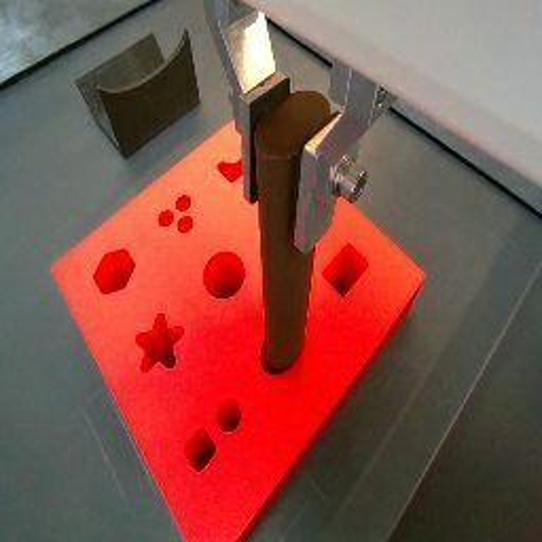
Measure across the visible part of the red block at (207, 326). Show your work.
True span ≈ 23.6 cm
Opposite edges: (87, 239), (330, 416)
Span in the image = √((330 − 87)² + (416 − 239)²) = 301 px
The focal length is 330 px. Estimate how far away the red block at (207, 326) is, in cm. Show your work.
Distance = focal length × true span / span in the image = 330 × 23.6 / 301 = 25.9 cm
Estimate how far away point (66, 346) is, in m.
0.310
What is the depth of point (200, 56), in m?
0.498
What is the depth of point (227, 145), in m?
0.340
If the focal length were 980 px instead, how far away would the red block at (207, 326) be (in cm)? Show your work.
Distance = focal length × true span / span in the image = 980 × 23.6 / 301 = 76.8 cm
